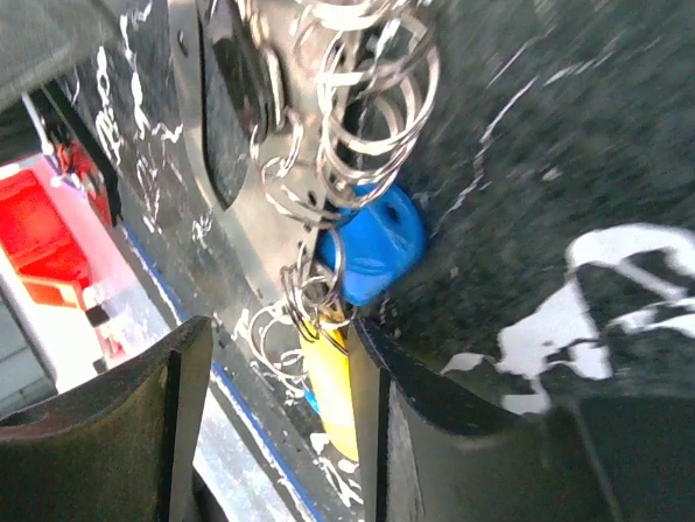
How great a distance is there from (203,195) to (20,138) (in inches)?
8.51

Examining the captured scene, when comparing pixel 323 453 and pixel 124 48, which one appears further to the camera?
pixel 323 453

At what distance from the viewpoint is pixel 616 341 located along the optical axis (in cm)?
8.9

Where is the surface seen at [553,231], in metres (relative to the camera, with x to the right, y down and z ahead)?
(0.034, -0.005, 0.088)

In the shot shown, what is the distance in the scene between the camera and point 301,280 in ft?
0.508

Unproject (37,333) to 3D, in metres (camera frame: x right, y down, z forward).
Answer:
(-1.289, 0.301, 1.988)

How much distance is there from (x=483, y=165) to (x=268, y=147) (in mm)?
67

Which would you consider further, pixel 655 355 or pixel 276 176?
pixel 276 176

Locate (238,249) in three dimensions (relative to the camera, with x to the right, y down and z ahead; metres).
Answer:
(-0.043, -0.004, 0.194)

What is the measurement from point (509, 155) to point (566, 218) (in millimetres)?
14

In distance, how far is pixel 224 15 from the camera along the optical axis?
13.0cm

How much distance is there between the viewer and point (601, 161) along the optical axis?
77 millimetres

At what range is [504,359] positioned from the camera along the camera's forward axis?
0.112 m

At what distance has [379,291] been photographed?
133mm

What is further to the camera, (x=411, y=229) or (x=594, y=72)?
(x=411, y=229)

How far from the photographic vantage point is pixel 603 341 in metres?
0.091

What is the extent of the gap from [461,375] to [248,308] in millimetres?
120

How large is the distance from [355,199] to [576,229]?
0.049 metres

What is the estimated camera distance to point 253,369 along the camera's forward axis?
26.5cm

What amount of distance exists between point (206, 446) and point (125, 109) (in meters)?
0.428

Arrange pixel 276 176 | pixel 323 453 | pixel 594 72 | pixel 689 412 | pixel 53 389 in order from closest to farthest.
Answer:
pixel 689 412 → pixel 594 72 → pixel 276 176 → pixel 323 453 → pixel 53 389

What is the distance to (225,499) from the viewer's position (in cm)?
65.6

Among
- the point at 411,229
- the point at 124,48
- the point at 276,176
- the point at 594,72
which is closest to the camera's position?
the point at 594,72
